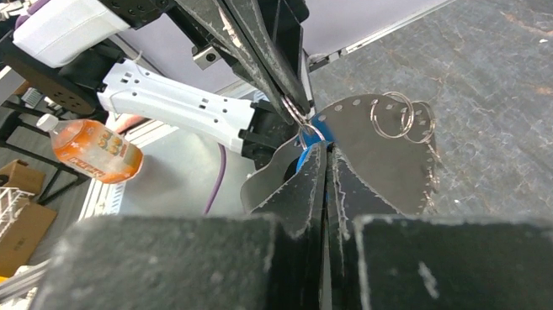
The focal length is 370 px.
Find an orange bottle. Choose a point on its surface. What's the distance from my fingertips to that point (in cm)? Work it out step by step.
Where the fingertips would meet: pixel (326, 150), depth ≈ 15.0 cm
Orange bottle: pixel (90, 148), depth ≈ 70.8 cm
Ahead = object depth − fingertip depth = 70.8 − 15.0 = 55.8 cm
Right of the fingertips ≈ -46.9 cm
Down from the fingertips ≈ 5.9 cm
Straight-line distance = √(ahead² + right² + down²) = √(55.8² + (-46.9)² + 5.9²) = 73.1 cm
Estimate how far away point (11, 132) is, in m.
2.067
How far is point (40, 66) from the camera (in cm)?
41.5
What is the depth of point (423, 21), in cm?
69.1
